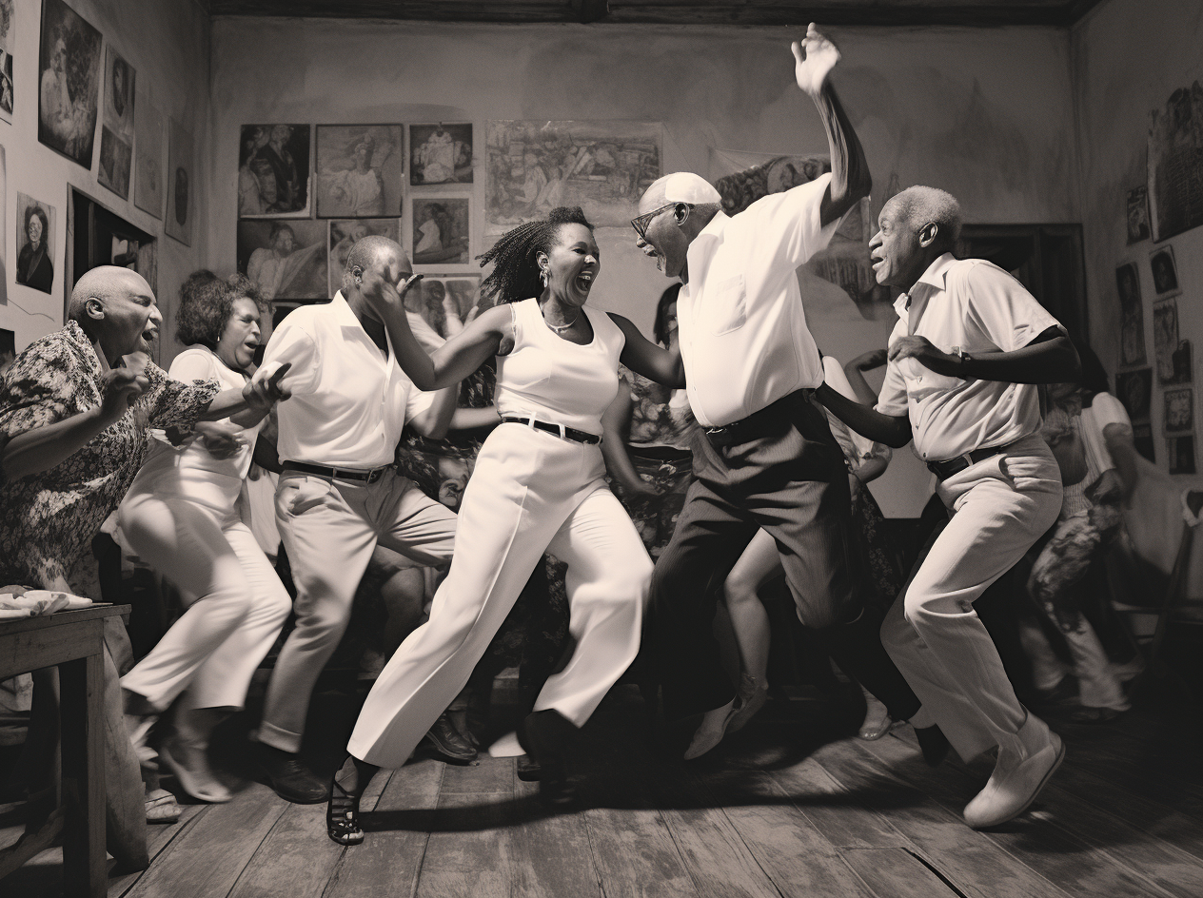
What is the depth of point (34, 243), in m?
3.414
